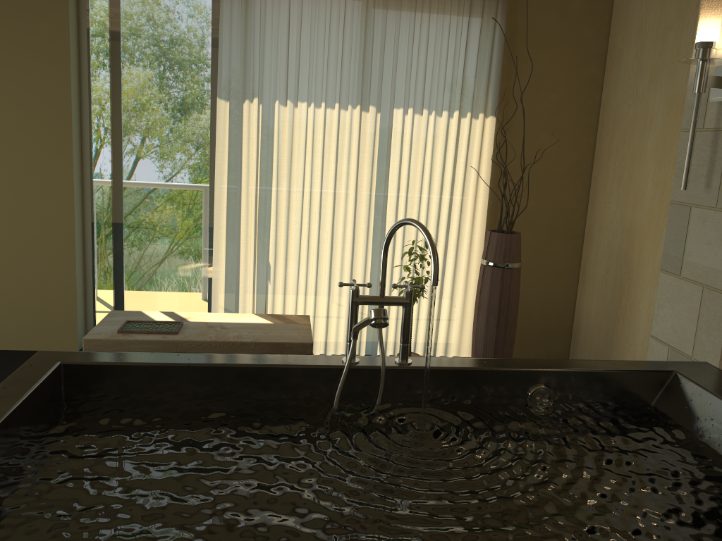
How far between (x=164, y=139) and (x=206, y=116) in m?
0.30

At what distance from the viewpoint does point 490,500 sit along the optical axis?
1400 mm

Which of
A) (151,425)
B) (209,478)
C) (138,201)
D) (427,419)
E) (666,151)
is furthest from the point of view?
(138,201)

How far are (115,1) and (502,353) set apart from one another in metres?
3.09

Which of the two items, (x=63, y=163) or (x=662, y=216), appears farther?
(x=63, y=163)

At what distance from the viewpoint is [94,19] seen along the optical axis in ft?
12.4

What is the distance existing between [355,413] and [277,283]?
225 centimetres

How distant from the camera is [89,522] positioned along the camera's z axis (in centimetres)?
124

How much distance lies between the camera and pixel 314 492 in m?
1.39

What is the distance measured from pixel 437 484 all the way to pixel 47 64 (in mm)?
3404

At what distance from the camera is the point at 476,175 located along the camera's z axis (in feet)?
13.2

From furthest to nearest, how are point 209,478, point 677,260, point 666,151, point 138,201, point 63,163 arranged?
point 138,201 → point 63,163 → point 666,151 → point 677,260 → point 209,478

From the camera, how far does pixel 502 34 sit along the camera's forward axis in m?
3.87

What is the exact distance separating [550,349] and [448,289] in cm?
88

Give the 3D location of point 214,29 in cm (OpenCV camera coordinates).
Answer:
(-90, -143, 386)

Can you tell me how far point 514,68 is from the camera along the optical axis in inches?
156

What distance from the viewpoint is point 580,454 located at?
165 centimetres

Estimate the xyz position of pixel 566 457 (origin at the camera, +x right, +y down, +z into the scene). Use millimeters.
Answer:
(534, 511, 1623)

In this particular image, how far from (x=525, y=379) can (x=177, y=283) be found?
2.81m

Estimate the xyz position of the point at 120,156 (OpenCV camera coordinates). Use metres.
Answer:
(-1.52, -0.66, 3.95)

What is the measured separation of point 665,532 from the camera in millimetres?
1319

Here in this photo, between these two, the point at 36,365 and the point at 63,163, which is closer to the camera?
the point at 36,365
